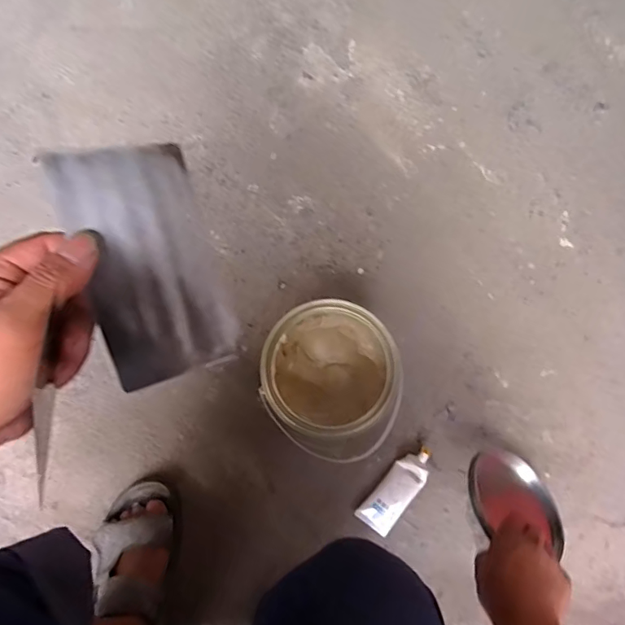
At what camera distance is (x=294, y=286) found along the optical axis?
76.6cm

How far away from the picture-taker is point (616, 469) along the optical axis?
72.3cm

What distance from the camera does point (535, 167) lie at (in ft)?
2.66

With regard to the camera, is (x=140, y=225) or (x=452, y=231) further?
(x=452, y=231)

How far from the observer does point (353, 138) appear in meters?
0.81

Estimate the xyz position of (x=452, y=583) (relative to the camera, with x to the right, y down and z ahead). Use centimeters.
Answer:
(18.7, 36.4, 67.1)

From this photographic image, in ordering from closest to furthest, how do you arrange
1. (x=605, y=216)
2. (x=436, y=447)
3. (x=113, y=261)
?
(x=113, y=261), (x=436, y=447), (x=605, y=216)

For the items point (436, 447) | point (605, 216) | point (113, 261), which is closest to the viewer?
point (113, 261)

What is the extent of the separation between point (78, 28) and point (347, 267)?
2.055 feet

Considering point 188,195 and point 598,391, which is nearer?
point 188,195

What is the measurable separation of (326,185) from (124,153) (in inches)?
21.17

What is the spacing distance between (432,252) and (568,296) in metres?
0.22

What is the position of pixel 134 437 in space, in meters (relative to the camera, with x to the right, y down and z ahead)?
(-0.256, 0.180, 0.720)

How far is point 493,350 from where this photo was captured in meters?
0.75

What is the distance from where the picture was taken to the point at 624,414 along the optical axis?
73.1cm

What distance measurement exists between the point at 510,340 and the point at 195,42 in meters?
0.70

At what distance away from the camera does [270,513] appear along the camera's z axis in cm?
69.4

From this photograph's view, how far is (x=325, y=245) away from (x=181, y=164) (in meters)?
0.49

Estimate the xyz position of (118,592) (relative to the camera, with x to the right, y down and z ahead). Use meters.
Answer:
(-0.231, 0.334, 0.597)

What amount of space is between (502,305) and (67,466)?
679 millimetres

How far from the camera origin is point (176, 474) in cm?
70.7

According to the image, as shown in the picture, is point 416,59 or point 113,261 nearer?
point 113,261

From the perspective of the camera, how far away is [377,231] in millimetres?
781
